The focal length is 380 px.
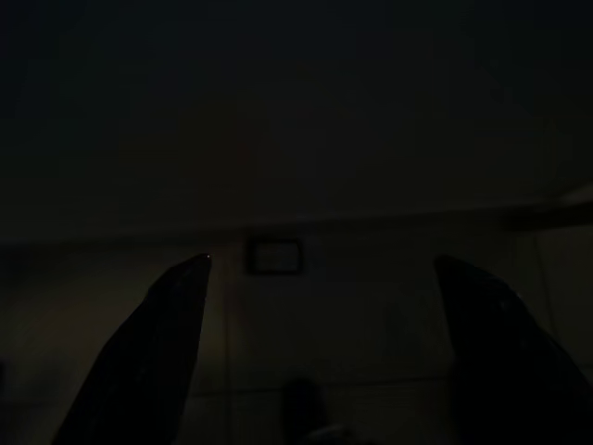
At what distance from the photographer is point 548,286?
679 mm

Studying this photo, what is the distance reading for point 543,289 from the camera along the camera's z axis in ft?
2.222

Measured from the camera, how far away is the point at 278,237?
0.678 metres

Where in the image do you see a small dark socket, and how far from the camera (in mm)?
(275,257), 676 mm

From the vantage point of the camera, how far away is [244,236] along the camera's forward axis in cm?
67.6

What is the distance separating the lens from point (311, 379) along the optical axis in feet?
2.066

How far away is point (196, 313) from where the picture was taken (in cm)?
9.9

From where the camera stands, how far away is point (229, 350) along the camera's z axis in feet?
2.088

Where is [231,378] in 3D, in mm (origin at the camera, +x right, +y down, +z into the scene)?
(-111, 262, 625)

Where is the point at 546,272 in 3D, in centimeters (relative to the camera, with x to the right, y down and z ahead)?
(45.2, 9.5, 68.6)

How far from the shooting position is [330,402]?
0.623 m
